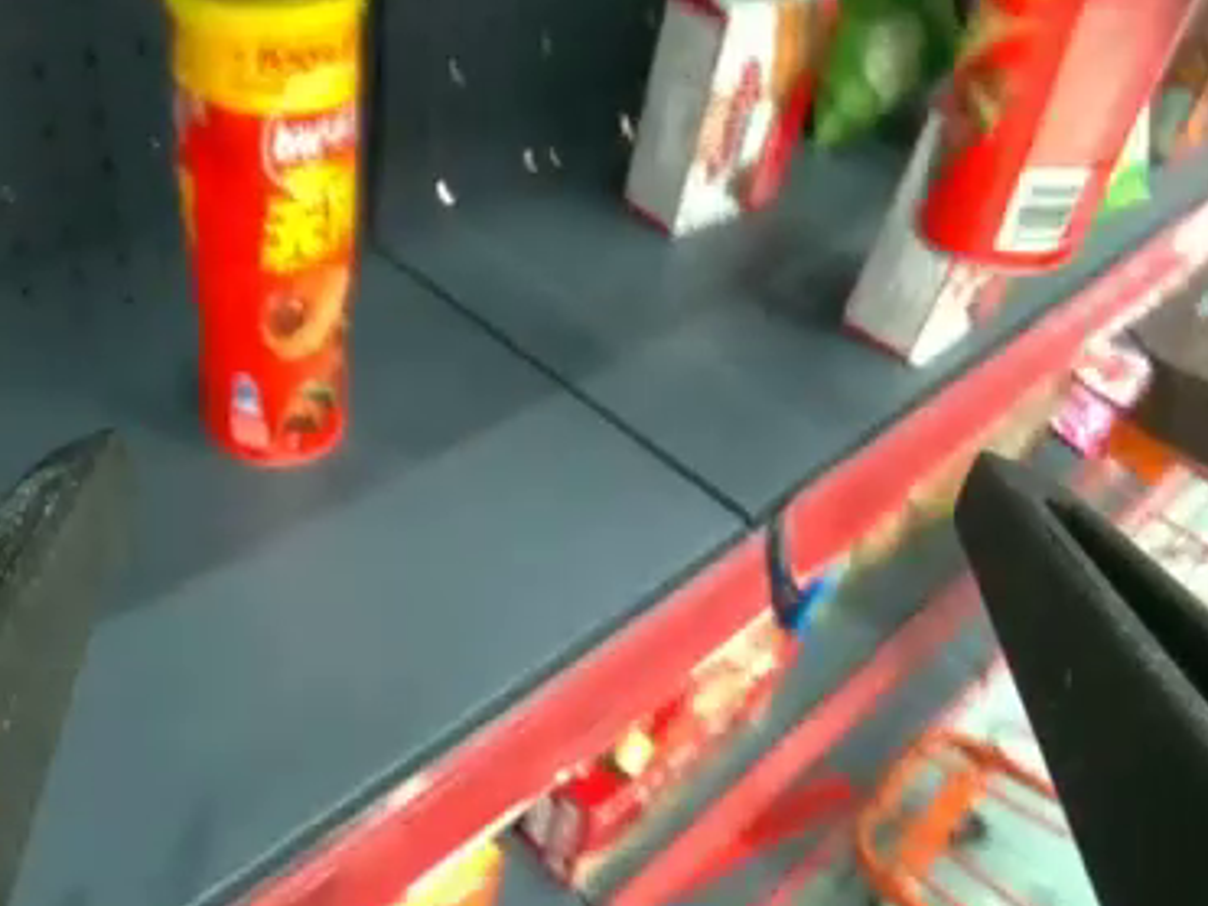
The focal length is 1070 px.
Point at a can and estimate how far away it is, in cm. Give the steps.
Location: (268, 203)
Opposite edges: (180, 202), (359, 202)
Span in the image = 359 - 180 = 179 px
Real span: about 7.0 cm
Depth = focal length * real span / span in the image = 1070 * 7.0 / 179 = 41.8 cm
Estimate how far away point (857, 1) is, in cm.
77.2
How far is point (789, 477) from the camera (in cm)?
53.3
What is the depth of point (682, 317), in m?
0.623
